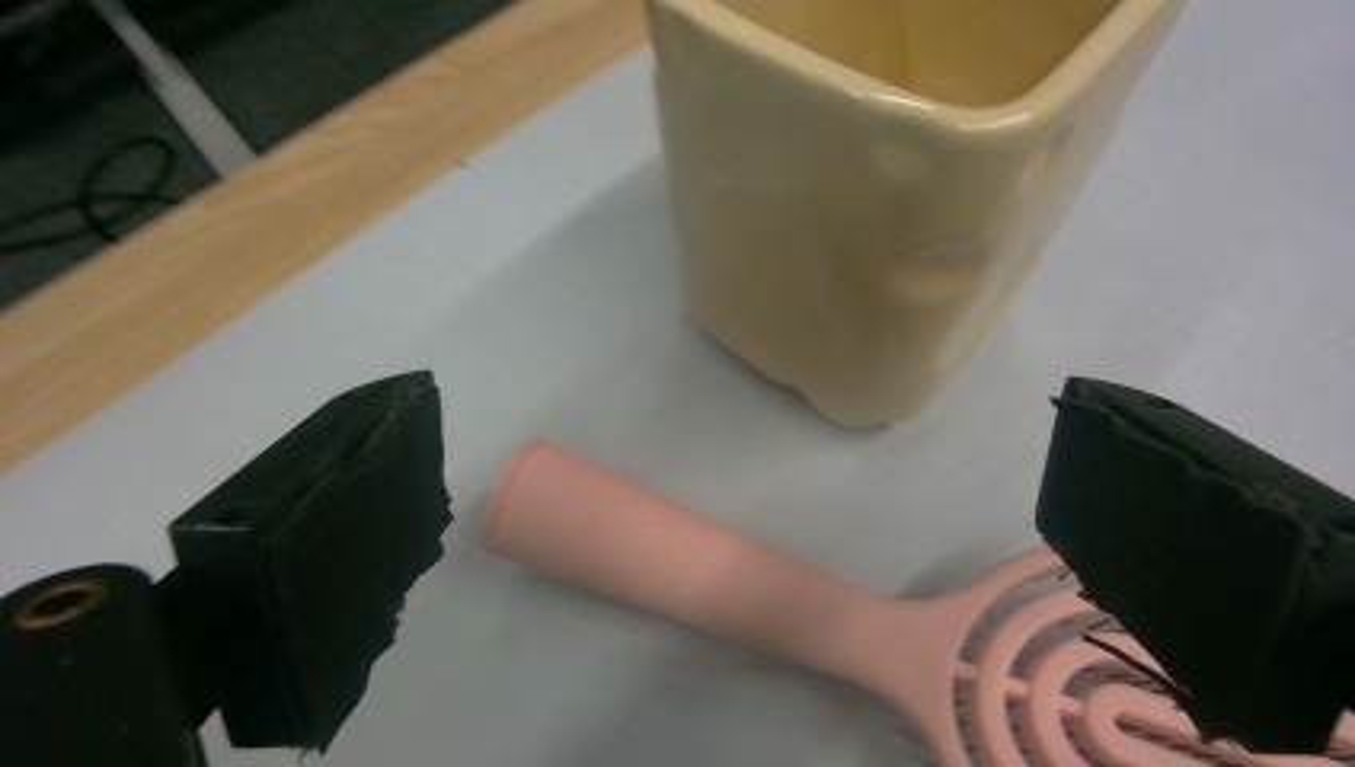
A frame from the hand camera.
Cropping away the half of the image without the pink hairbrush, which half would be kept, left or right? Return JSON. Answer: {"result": "right"}
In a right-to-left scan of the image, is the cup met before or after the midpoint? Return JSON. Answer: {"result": "before"}
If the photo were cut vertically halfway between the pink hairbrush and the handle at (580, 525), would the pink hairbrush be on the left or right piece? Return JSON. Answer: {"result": "right"}
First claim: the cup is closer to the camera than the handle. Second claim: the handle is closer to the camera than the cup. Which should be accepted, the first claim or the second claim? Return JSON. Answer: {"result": "the first claim"}
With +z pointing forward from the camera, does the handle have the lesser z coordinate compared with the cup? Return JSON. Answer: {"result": "no"}
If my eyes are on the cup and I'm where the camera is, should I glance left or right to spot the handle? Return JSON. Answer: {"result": "left"}
